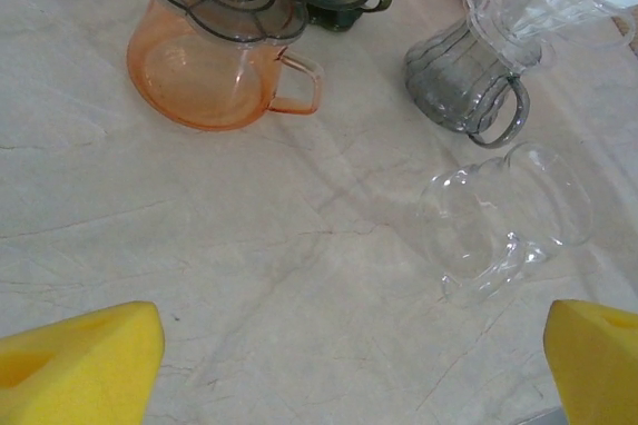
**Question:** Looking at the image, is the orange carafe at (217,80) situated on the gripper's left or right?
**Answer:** left

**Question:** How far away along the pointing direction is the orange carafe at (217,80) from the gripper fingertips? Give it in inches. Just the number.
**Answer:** 9.7

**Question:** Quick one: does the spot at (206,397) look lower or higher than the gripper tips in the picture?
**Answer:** lower

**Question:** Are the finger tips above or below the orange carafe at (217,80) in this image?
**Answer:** below

